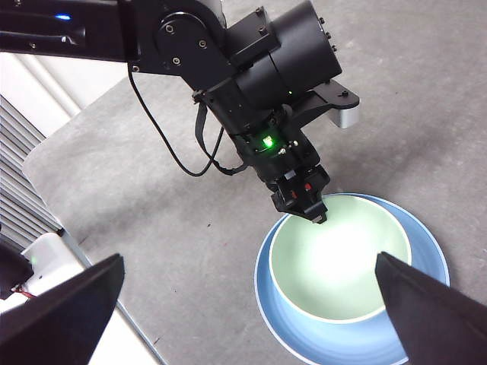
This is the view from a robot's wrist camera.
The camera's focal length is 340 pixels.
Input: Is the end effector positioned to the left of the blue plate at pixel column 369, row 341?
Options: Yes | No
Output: Yes
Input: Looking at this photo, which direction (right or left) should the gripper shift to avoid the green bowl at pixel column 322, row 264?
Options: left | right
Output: left
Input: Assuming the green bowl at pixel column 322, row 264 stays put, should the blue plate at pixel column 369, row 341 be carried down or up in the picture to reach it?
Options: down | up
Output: up
